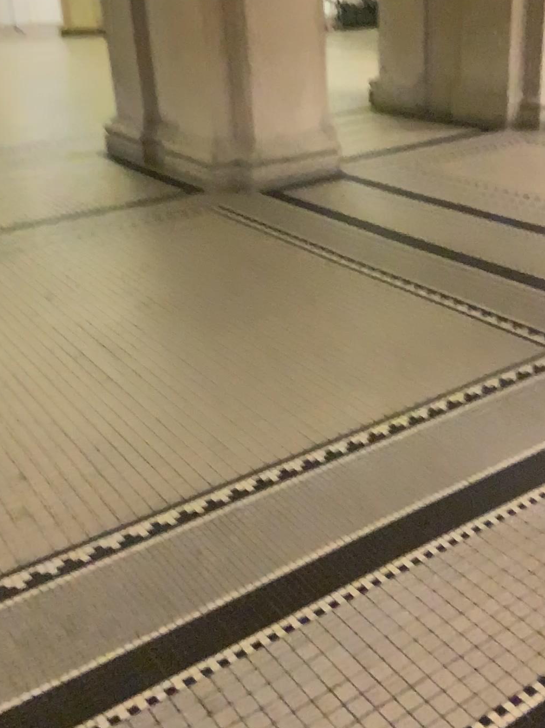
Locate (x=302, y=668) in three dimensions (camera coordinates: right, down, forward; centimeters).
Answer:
(6, 61, 179)

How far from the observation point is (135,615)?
6.46ft

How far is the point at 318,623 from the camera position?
1.90 meters

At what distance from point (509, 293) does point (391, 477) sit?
144 cm

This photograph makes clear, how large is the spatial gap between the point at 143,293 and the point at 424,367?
1.42 m

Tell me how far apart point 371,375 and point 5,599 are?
1399mm

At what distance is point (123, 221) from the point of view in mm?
4810

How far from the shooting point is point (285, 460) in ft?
8.24

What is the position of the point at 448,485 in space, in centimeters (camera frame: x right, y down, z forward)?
(48, 33, 234)

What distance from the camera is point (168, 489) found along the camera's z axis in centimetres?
241

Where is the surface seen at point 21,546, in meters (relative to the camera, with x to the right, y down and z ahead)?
(-0.63, 0.45, 2.22)

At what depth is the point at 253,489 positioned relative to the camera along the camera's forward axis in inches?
94.3

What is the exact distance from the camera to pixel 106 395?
294cm

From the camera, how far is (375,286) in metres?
3.71

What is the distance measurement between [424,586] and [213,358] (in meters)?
1.40

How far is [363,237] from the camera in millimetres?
4326
